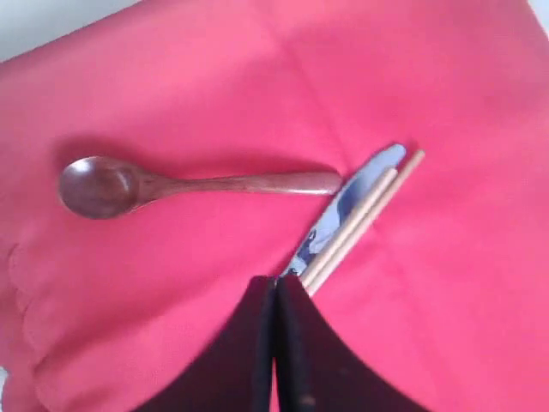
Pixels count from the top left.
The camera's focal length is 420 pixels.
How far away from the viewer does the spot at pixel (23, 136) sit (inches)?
About 11.1 inches

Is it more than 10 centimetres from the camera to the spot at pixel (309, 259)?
Yes

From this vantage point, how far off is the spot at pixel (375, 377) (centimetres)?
About 7.1 centimetres

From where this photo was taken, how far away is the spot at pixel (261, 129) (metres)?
About 0.278 metres

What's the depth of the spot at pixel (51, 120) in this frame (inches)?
About 11.1 inches

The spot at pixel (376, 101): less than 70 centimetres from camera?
Yes

